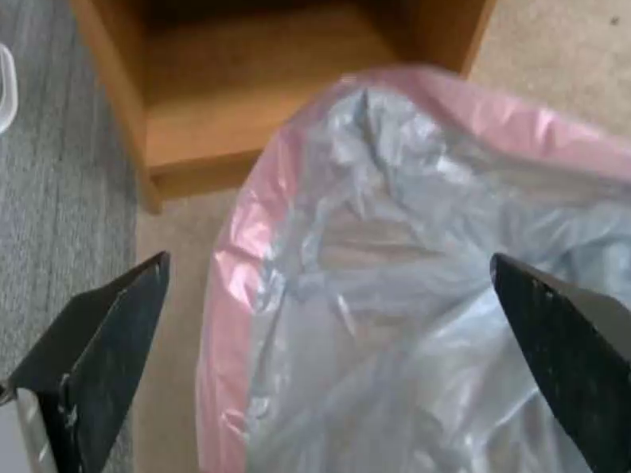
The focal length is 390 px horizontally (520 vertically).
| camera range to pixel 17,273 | 17.7 in |
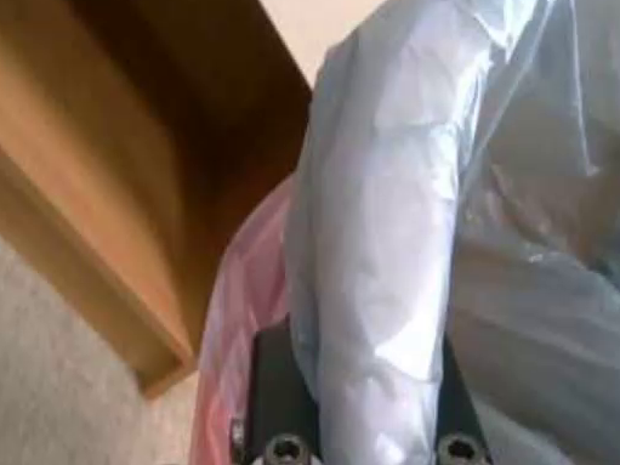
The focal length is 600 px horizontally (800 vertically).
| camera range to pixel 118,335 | 20.7 in |
